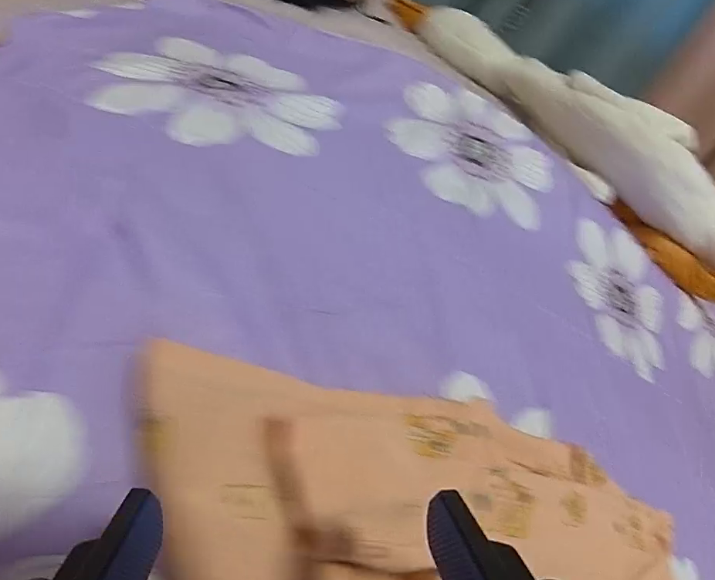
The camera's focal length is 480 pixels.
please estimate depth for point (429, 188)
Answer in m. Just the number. 0.50
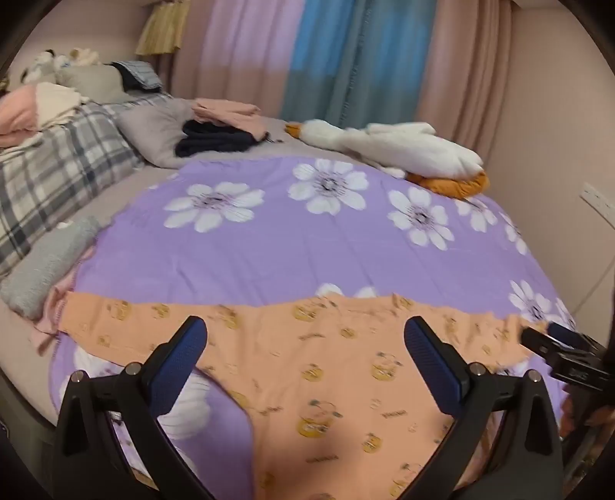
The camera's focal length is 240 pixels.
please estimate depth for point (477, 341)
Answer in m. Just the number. 0.30
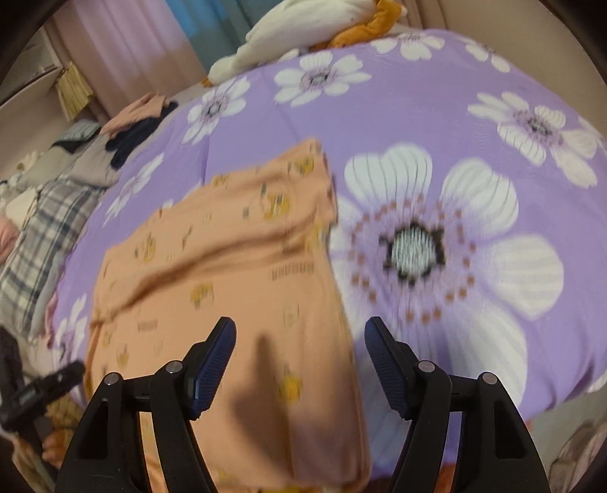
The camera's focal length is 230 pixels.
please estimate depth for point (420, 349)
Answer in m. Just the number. 0.11
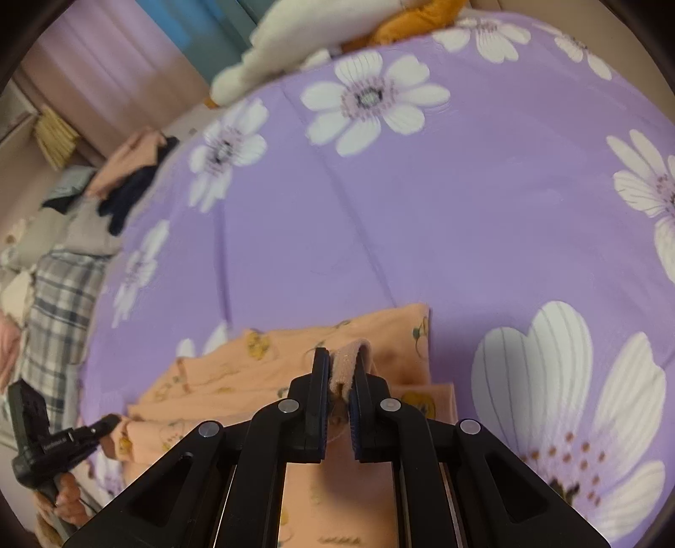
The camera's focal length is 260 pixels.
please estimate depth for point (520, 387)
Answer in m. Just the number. 0.12
